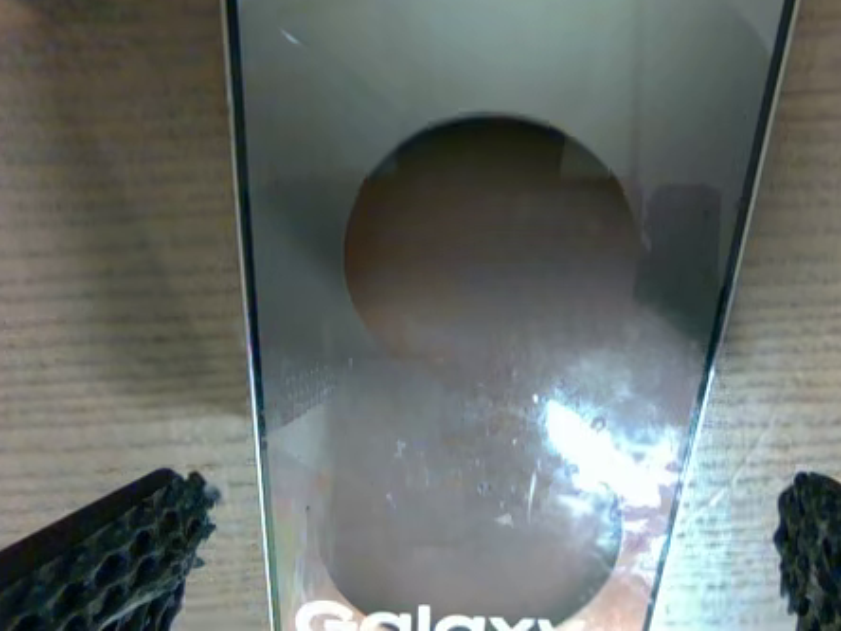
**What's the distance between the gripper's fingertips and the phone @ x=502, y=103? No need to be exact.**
around 0.06 meters

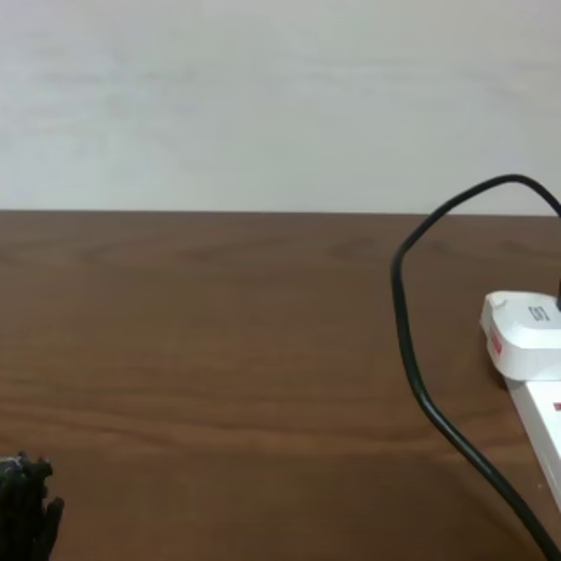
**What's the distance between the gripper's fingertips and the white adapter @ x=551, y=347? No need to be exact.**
around 0.27 meters

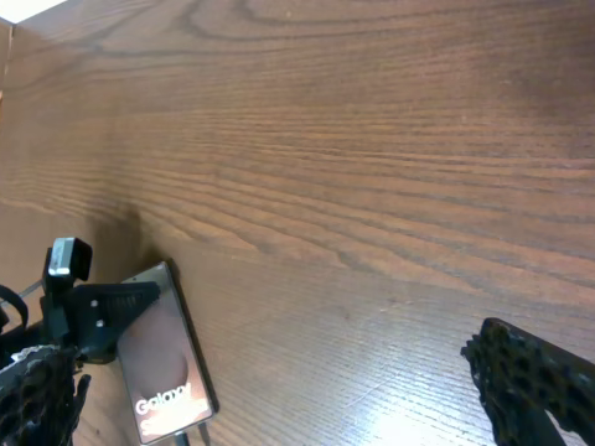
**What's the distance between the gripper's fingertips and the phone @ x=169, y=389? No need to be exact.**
around 0.34 meters

